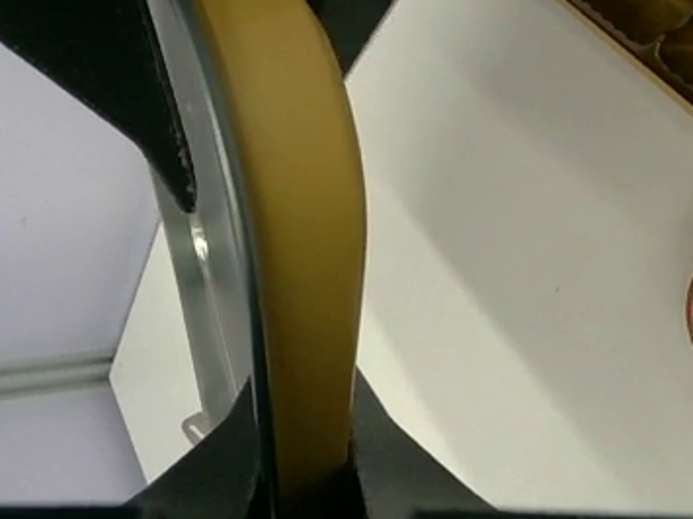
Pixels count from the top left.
**Question:** Depth to the spot at pixel (22, 498), please. Report lengths in mm. Roughly is fine.
**Answer:** 709mm

**Question:** Depth to the spot at pixel (34, 119), please. Report lengths in mm. Roughly is fine.
**Answer:** 593mm

**Question:** Depth to the spot at pixel (75, 69), please. Report lengths in mm. Roughly is fine.
**Answer:** 101mm

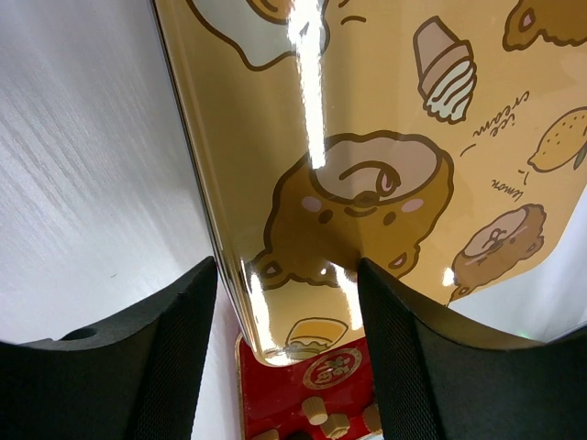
**Question:** Depth to the spot at pixel (354, 38), please. Report lengths in mm. Roughly is fine.
**Answer:** 100mm

**Question:** Depth to the spot at pixel (476, 60), please. Report lengths in mm. Roughly is fine.
**Answer:** 116mm

**Question:** Depth to the spot at pixel (353, 138), please. Report lengths in mm. Roughly is fine.
**Answer:** 118mm

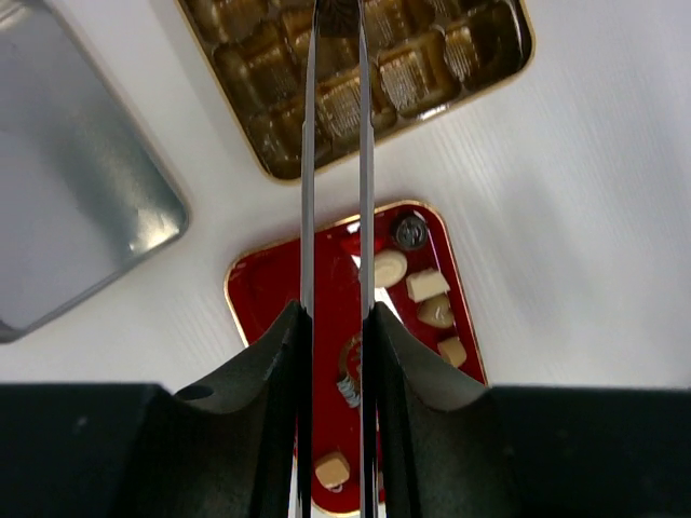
**Question:** Depth to the spot at pixel (478, 195), please. Report lengths in mm. Roughly is fine.
**Answer:** 321mm

**Question:** Depth to the spot at pixel (665, 49), please. Report lengths in mm. Roughly is fine.
**Answer:** 304mm

**Question:** Depth to the spot at pixel (54, 142), please. Report lengths in mm. Roughly is fine.
**Answer:** 295mm

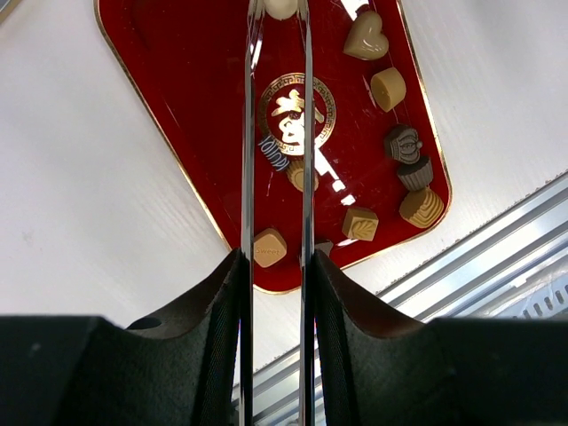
**Question:** Depth to the spot at pixel (295, 289), please. Report lengths in mm. Roughly is fine.
**Answer:** 282mm

**Question:** Depth to the spot at pixel (291, 62), please. Report lengths in mm. Roughly is fine.
**Answer:** 232mm

**Question:** Depth to the spot at pixel (77, 285), please. Report lengths in mm. Roughly is fine.
**Answer:** 283mm

